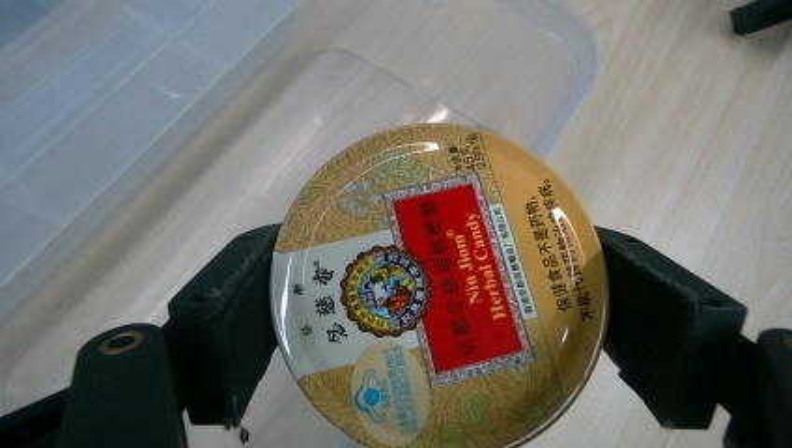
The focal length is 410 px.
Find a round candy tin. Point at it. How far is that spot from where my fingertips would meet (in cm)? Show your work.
Where the fingertips would meet: pixel (430, 251), depth ≈ 11.4 cm
Round candy tin: pixel (441, 280), depth ≈ 8.0 cm
Forward = object depth - fingertip depth = 8.0 - 11.4 = -3.4 cm
Right of the fingertips ≈ -0.1 cm
Down from the fingertips ≈ 0.4 cm
Distance = sqrt(forward^2 + right^2 + down^2) = sqrt((-3.4)^2 + (-0.1)^2 + 0.4^2) = 3.4 cm
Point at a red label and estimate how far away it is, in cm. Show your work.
Pixel: (469, 322)
Edge pixels: (435, 192), (479, 360)
Size in the image = sqrt((479 - 435)^2 + (360 - 192)^2) = 174 px
Real size ≈ 3.4 cm
Distance from the camera = focal length * real size / size in the image = 410 * 3.4 / 174 = 8.0 cm
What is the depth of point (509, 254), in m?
0.081
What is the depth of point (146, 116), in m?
0.283
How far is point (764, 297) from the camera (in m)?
0.244
